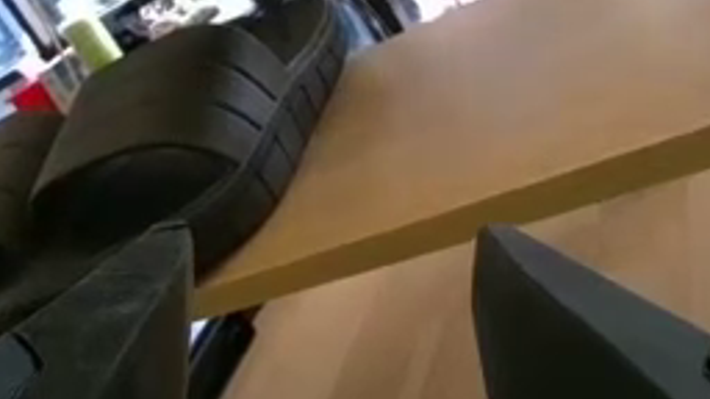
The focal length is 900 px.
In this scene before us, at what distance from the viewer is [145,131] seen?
32.3cm

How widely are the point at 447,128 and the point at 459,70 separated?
0.167ft

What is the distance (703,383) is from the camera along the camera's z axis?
0.071 meters

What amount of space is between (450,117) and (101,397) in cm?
25.5

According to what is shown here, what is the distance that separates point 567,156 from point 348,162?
10.8 cm

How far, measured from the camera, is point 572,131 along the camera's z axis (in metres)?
0.249

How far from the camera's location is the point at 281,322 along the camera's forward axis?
594 millimetres

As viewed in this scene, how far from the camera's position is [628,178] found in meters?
0.223

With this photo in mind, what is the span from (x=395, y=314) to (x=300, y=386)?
67 mm

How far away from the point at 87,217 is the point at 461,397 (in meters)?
0.196

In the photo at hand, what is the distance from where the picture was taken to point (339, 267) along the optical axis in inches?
10.94

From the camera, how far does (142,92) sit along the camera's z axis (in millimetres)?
346

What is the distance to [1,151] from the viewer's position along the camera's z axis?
41.9 cm

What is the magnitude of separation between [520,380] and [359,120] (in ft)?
0.905

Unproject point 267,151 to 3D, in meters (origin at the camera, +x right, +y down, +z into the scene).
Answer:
(-0.034, -0.019, 0.337)

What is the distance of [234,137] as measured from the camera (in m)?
0.328

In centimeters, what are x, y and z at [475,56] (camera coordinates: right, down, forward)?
(4.6, -5.6, 35.3)

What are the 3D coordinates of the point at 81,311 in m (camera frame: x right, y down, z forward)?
(-0.024, 0.010, 0.079)
